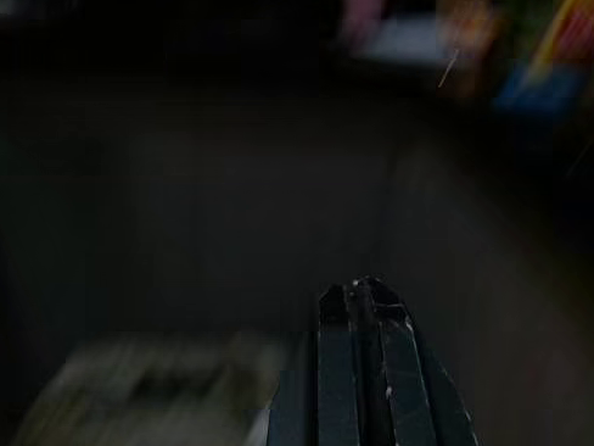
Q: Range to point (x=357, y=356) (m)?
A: 0.082 meters.
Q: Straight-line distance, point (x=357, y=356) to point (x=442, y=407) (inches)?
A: 0.6 inches.
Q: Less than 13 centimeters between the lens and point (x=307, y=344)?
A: Yes.
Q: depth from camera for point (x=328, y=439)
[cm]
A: 6.9 centimeters.
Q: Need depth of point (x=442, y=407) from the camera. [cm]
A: 7.2 centimeters.
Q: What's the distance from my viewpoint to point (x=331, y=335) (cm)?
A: 8.5 centimeters.
